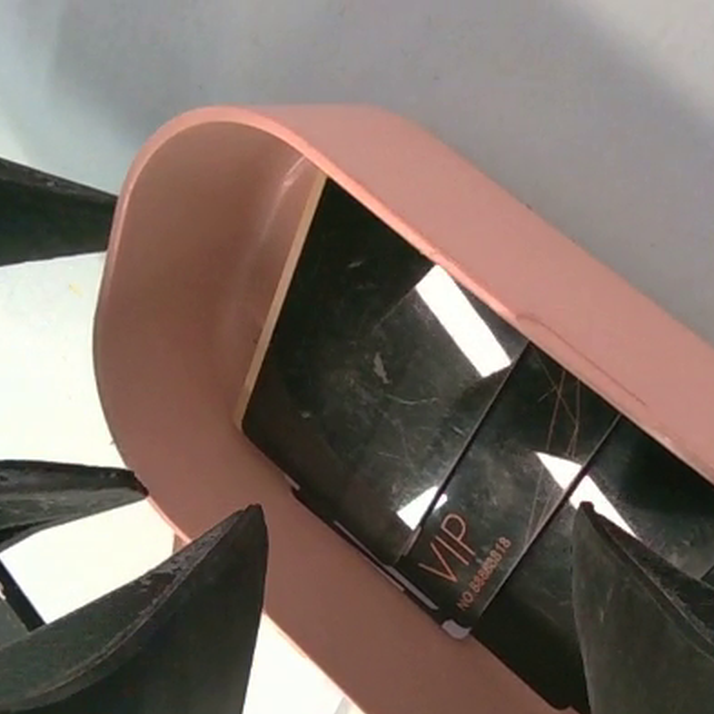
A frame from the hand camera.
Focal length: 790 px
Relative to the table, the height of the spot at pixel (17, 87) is 0 mm.
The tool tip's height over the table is 38 mm.
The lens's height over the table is 145 mm.
